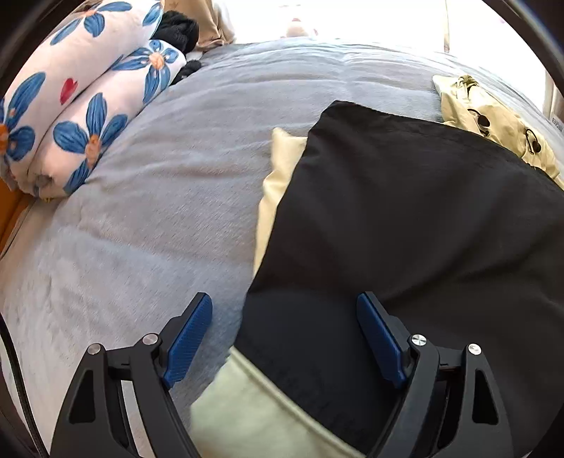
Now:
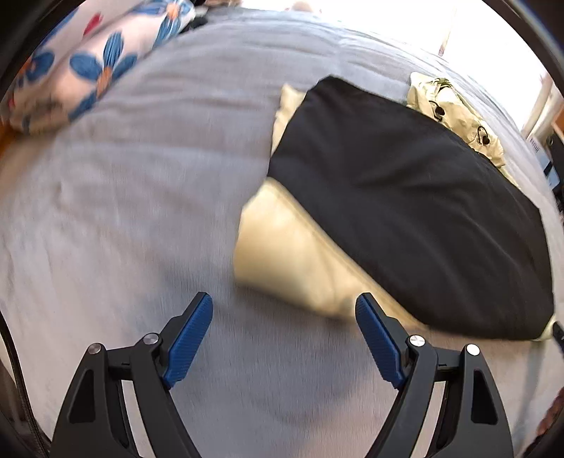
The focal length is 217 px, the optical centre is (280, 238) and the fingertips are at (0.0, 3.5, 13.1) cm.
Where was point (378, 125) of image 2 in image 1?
[418, 169]
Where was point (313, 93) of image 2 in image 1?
[315, 135]
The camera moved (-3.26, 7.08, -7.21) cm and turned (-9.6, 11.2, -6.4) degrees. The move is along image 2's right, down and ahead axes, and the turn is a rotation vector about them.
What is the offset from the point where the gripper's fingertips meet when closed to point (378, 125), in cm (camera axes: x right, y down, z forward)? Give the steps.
Match in image 1: (418, 169)
Lens distortion: too large to triangulate
Estimated depth ≈ 21.4 cm
Right of the camera ≈ 11.7 cm
Down from the camera ≈ -13.5 cm
Offset = (right, down, depth) - fingertips = (11.7, -13.5, 21.4) - (0.0, 3.5, 13.1) = (11.7, -17.0, 8.3) cm
Between the fingers? no
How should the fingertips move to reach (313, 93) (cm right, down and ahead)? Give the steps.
Match in image 1: (315, 135)
Lens distortion: too large to triangulate
Estimated depth ≈ 22.8 cm
Right of the camera ≈ 4.2 cm
Down from the camera ≈ -18.5 cm
Offset = (right, down, depth) - fingertips = (4.2, -18.5, 22.8) - (0.0, 3.5, 13.1) = (4.2, -22.0, 9.7) cm
Between the fingers? no
